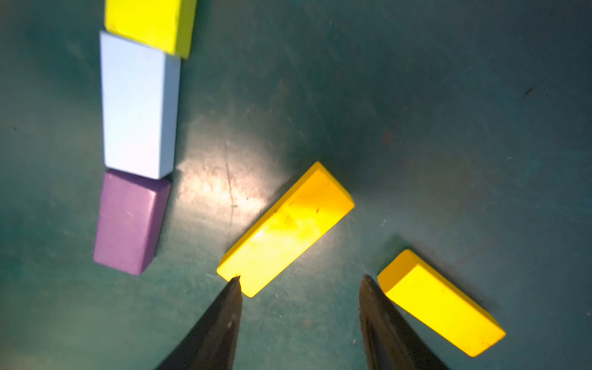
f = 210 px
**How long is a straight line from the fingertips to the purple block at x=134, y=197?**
101 mm

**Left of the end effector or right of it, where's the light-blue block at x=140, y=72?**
left

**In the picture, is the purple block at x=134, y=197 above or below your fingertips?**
above

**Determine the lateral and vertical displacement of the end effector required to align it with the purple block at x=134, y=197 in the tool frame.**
left by 91 mm, up by 27 mm

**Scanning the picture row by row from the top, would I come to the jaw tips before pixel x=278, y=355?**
yes

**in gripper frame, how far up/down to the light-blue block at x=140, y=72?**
up by 86 mm

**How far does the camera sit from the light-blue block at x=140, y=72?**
97 mm

